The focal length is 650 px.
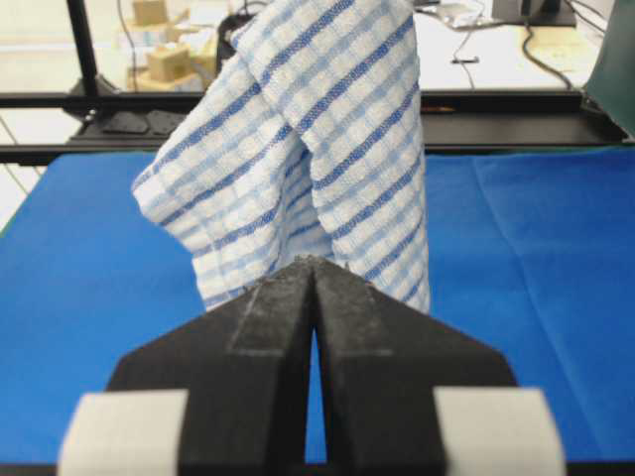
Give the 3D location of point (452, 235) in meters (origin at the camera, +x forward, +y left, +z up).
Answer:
(0.635, -0.137, 0.012)

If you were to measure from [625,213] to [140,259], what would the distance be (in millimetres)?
489

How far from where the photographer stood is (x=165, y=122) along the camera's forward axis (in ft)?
2.845

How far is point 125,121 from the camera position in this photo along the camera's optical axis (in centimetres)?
87.8

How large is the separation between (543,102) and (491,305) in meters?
0.464

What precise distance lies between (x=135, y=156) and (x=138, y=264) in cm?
21.6

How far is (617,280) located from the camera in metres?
0.577

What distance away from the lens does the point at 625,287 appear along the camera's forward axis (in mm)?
569

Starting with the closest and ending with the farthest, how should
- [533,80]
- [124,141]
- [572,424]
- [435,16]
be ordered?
[572,424], [124,141], [533,80], [435,16]

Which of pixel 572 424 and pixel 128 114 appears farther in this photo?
pixel 128 114

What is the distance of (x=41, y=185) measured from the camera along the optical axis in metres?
0.724

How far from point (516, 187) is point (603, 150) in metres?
0.143

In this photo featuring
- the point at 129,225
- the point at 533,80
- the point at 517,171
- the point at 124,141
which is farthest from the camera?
the point at 533,80

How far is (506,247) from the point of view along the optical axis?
0.618 m

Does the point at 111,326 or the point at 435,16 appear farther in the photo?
the point at 435,16

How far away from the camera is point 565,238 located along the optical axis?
630mm

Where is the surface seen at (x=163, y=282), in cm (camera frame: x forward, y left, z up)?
(58.1, 13.5, -3.1)

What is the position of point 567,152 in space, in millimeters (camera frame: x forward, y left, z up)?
(767, -302, 114)

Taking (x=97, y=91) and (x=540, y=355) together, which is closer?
(x=540, y=355)

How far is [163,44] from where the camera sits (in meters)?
2.830

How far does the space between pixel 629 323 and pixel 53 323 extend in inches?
18.80

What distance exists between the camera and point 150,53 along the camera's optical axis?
2.818m

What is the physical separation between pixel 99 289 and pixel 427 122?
50.0 centimetres
